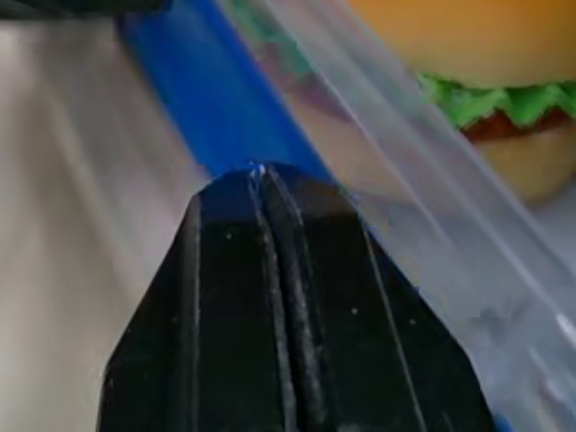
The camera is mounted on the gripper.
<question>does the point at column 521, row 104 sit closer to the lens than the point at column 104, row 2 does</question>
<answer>No</answer>
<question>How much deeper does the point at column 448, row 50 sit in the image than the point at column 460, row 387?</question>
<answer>82 millimetres</answer>
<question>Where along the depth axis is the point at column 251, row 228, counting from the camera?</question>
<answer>78 millimetres</answer>
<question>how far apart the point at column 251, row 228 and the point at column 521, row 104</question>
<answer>102 millimetres</answer>
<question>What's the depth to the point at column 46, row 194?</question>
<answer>205 millimetres</answer>
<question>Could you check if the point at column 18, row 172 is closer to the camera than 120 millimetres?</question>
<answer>No</answer>
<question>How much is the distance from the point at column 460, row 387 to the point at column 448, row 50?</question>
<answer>96 millimetres</answer>
